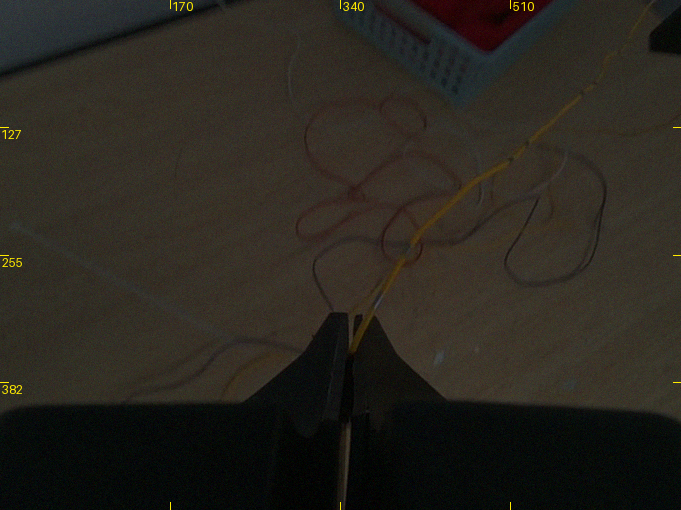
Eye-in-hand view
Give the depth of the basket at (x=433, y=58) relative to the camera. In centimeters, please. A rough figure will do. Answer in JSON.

{"result_cm": 52}

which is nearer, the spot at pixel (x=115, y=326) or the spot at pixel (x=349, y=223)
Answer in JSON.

{"result": "spot at pixel (x=115, y=326)"}

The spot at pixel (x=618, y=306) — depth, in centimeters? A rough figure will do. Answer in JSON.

{"result_cm": 46}

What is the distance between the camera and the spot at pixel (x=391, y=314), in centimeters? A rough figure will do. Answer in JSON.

{"result_cm": 44}

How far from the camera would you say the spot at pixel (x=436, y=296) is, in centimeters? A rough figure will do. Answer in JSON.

{"result_cm": 45}

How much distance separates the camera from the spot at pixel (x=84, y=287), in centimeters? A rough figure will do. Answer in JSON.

{"result_cm": 43}

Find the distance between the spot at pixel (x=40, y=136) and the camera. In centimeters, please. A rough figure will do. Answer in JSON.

{"result_cm": 48}

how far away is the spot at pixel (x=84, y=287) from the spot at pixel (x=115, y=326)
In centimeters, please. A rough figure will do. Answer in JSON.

{"result_cm": 5}

